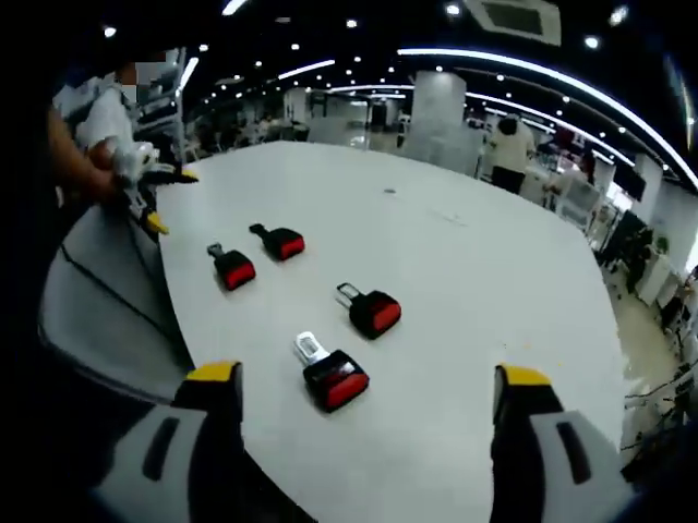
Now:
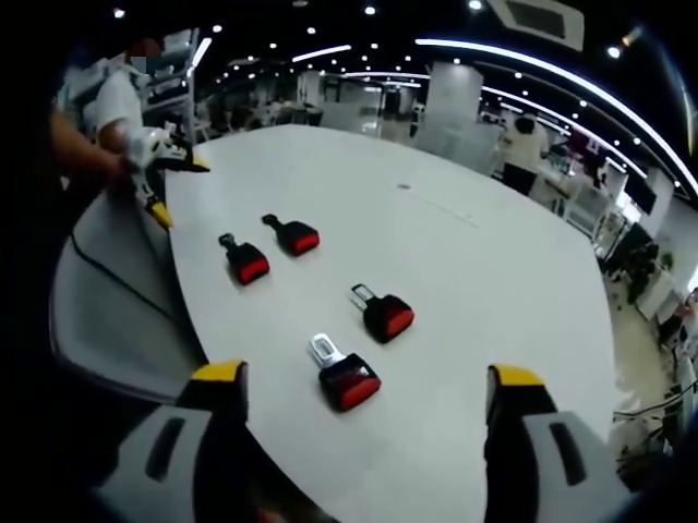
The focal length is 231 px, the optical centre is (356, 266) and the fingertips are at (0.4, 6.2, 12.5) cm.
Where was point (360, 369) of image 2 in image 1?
[345, 365]
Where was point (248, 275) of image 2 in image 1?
[234, 281]
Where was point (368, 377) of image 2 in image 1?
[354, 373]
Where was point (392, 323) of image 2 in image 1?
[378, 318]
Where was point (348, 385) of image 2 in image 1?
[334, 382]
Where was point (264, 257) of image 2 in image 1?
[250, 263]
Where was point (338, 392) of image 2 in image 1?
[324, 390]
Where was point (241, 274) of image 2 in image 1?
[228, 280]
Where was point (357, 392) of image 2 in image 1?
[343, 389]
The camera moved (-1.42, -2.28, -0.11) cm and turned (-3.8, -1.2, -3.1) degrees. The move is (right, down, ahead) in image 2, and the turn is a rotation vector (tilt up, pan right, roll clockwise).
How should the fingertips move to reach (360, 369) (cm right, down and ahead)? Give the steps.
Match in image 1: (345, 365)
Lens distortion: too large to triangulate
Estimated depth ≈ 21.1 cm
Right of the camera ≈ 0.4 cm
Down from the camera ≈ 10.2 cm
Offset = (right, down, depth) - fingertips = (0.4, 10.2, 21.1) - (0.4, 6.2, 12.5) = (0.0, 4.0, 8.6) cm
Between the fingers? no
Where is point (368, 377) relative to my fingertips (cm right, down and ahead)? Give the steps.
Match in image 1: (354, 373)
Lens distortion: too large to triangulate
Estimated depth ≈ 20.6 cm
Right of the camera ≈ 1.1 cm
Down from the camera ≈ 10.8 cm
Offset = (right, down, depth) - fingertips = (1.1, 10.8, 20.6) - (0.4, 6.2, 12.5) = (0.7, 4.6, 8.1) cm
Between the fingers? no
